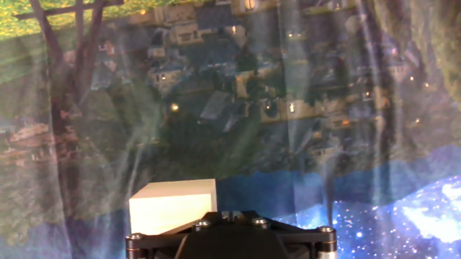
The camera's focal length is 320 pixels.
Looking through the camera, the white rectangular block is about 9.4 inches away.
